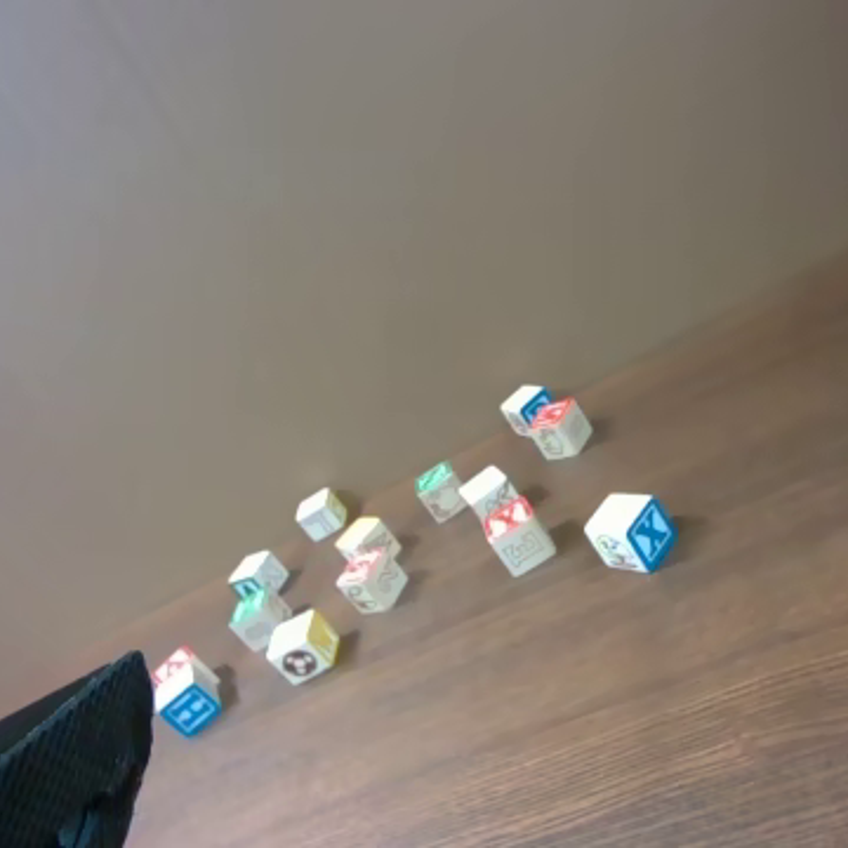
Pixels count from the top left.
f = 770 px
Set the gripper width for the blue-faced cube: how wide is it? 44 millimetres
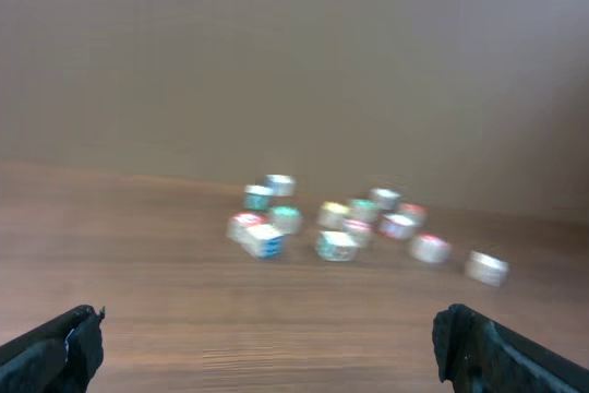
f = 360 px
Set the gripper width for the cubes: how wide is it? 40 millimetres
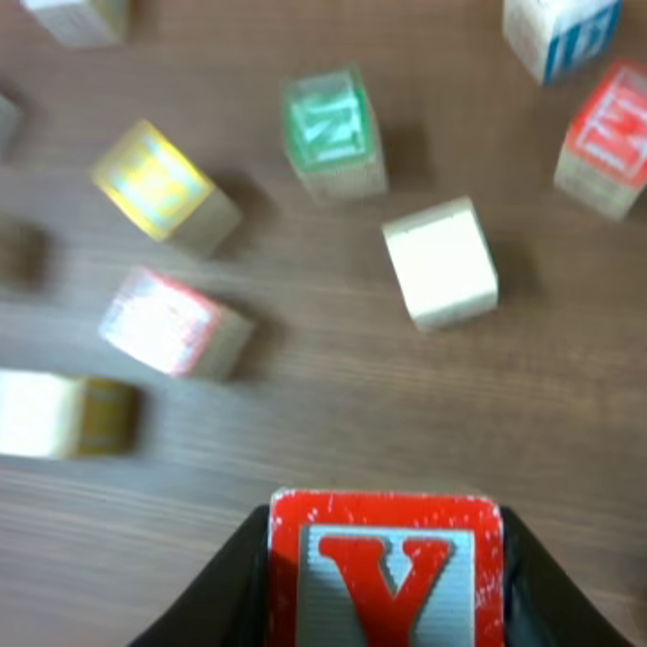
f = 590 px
Set the gripper width for the yellow-faced cube near column 160, row 184: how wide is it? 31 millimetres
